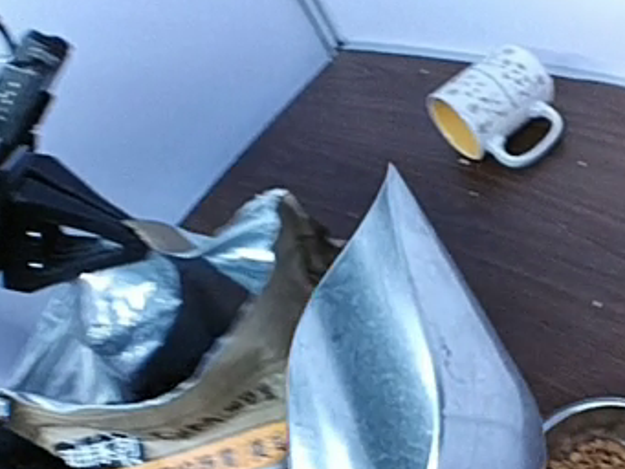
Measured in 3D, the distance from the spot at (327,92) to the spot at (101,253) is 66.0 cm.
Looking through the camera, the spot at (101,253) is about 33.4 cm away.
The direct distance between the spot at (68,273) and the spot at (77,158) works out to 53.8 cm.
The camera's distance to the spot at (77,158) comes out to 81.9 cm.
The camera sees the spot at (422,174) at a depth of 72.0 cm.
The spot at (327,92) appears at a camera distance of 93.8 cm.
